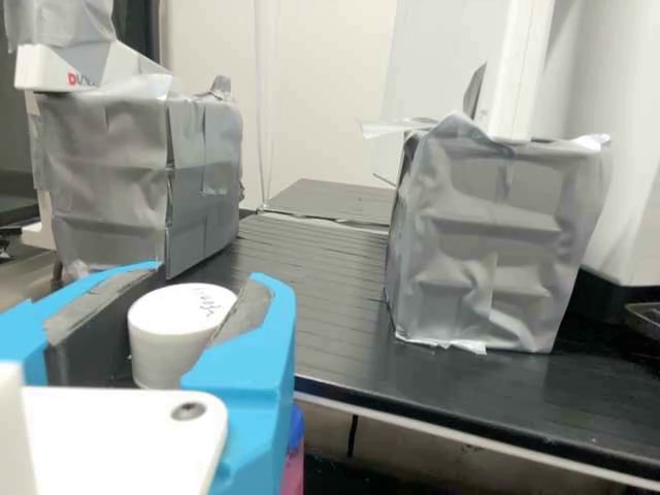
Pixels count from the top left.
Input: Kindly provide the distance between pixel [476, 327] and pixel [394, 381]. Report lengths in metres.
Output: 0.063 m
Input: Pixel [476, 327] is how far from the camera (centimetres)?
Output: 24.8 cm
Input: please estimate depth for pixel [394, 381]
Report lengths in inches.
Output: 8.4 in
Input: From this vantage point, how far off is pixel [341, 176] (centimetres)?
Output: 110.7 cm
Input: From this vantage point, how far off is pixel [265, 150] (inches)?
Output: 44.6 in
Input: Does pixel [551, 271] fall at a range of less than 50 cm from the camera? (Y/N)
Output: Y
